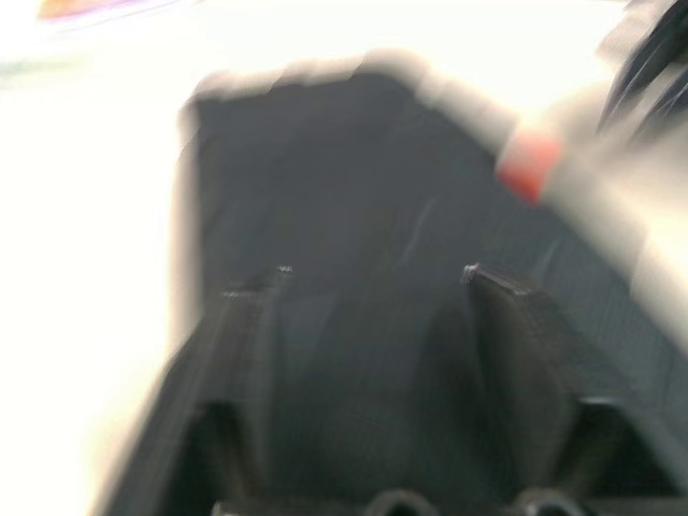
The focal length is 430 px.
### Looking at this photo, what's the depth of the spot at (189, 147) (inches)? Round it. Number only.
9

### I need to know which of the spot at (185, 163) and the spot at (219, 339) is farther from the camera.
spot at (185, 163)

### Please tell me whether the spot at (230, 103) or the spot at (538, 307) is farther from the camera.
spot at (230, 103)

